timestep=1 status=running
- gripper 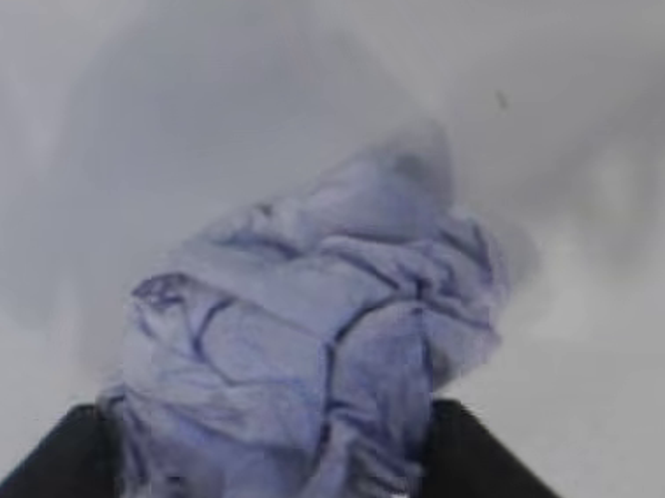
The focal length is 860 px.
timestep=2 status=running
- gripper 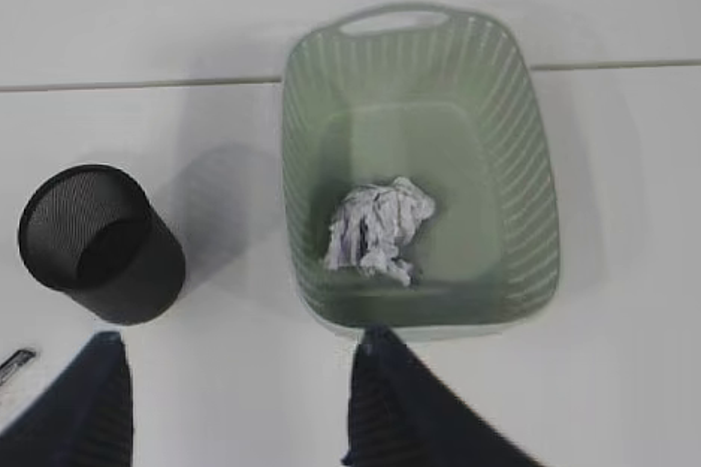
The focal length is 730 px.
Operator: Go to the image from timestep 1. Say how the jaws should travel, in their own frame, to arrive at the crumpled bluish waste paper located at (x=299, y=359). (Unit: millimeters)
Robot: Right: 5mm, up: 16mm, back: 9mm.
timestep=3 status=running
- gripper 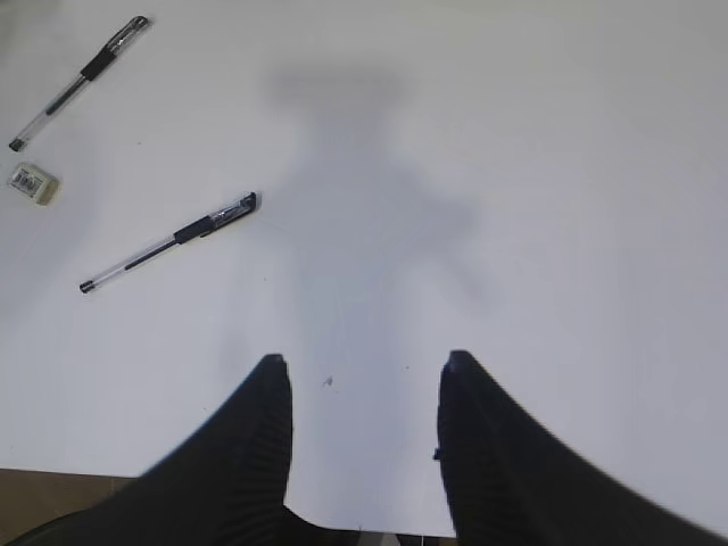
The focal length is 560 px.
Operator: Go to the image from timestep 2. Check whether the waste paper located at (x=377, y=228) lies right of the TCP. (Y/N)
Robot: Y.
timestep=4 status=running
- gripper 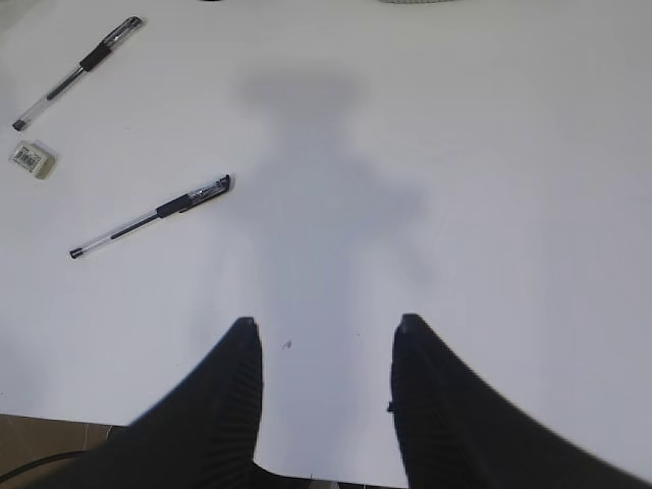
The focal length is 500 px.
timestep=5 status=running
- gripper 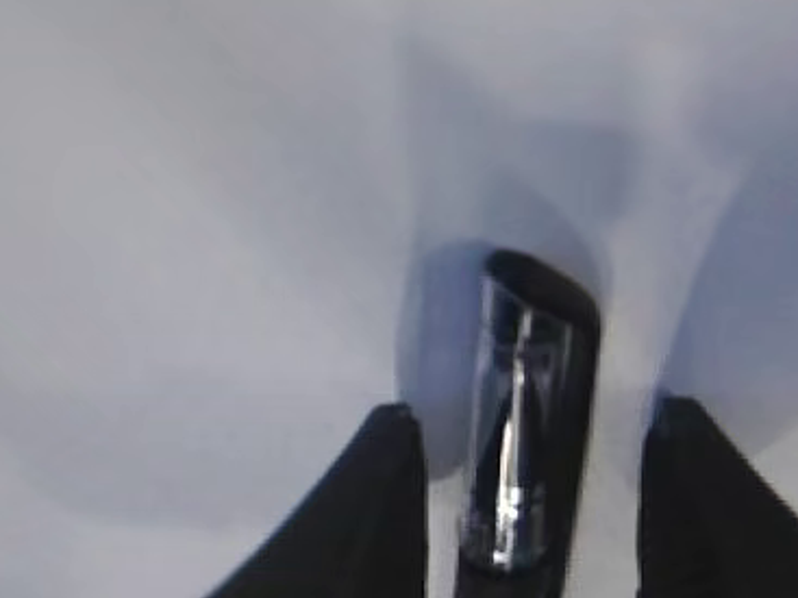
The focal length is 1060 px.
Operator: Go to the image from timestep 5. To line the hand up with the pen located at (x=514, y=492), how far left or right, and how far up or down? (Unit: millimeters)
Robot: Left: 1mm, down: 3mm.
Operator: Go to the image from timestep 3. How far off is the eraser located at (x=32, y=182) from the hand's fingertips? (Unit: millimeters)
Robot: 420mm.
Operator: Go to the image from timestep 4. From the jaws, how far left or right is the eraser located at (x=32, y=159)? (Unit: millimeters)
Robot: Left: 250mm.
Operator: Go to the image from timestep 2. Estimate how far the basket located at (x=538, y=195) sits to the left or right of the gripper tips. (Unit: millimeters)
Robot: Right: 188mm.
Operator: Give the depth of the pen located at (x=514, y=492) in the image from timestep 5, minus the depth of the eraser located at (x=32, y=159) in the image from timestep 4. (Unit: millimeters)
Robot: -329mm.
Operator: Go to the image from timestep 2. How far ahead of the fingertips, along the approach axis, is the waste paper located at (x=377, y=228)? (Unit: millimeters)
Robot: 324mm.
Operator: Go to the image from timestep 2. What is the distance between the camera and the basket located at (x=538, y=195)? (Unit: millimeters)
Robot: 443mm.
